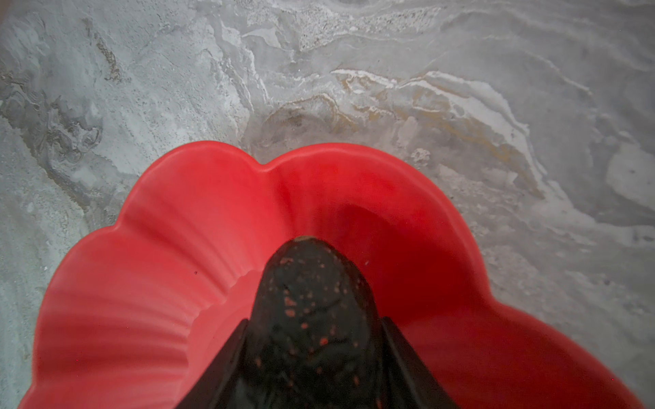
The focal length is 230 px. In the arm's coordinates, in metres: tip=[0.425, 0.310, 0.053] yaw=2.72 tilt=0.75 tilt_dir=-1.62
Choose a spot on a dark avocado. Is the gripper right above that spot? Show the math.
Dark avocado: at (311, 283)
Where the gripper would land: (309, 330)
Gap right in the picture ≈ 0.008 m
Gap up in the picture ≈ 0.020 m
Picture right, in the arm's axes = (cos(yaw), sin(yaw)) = (cos(2.72), sin(2.72)) = (-0.912, 0.409)
Picture up, in the arm's axes = (-sin(yaw), cos(yaw)) = (-0.409, -0.912)
Move = gap right × picture right + gap up × picture up = 0.008 × (-0.912, 0.409) + 0.020 × (-0.409, -0.912) = (-0.015, -0.015) m
New position = tip + move = (0.425, 0.310) + (-0.015, -0.015) = (0.410, 0.295) m
Length of the move = √((-0.015)² + (-0.015)²) = 0.021 m
Lined up (within 0.02 m)? 0.021 ≥ 0.02, so no
